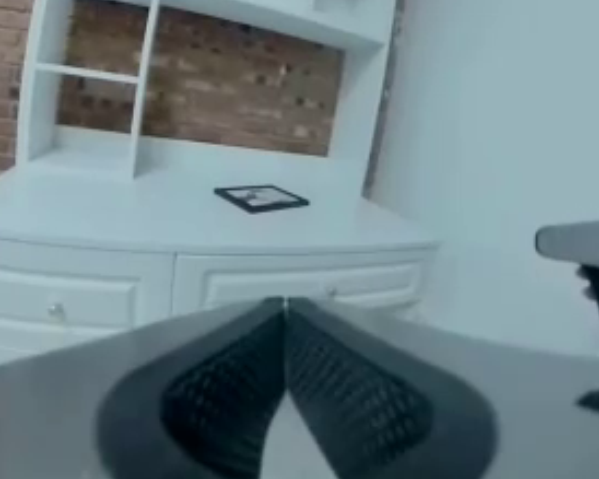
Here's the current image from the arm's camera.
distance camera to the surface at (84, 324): 52.7 cm
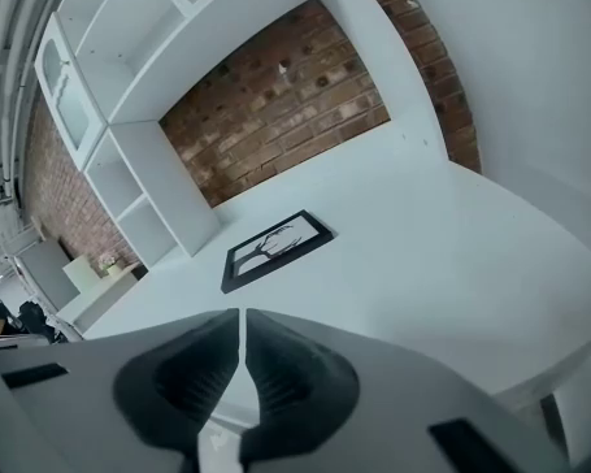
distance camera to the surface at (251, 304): 26.8 cm
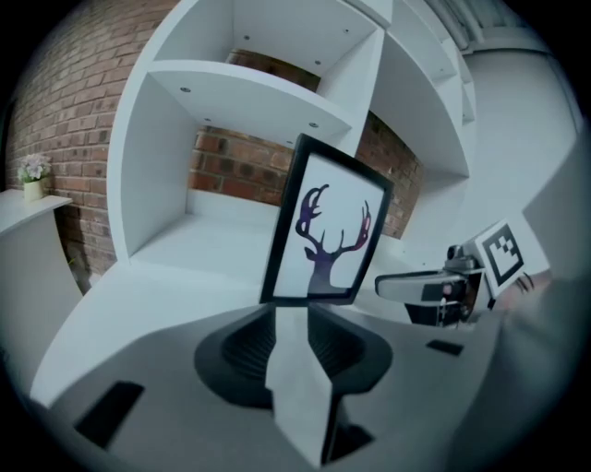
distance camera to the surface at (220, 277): 17.6 cm
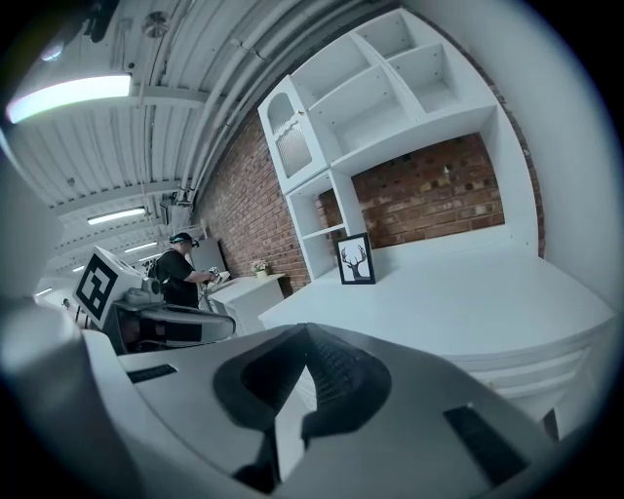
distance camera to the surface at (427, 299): 32.2 cm
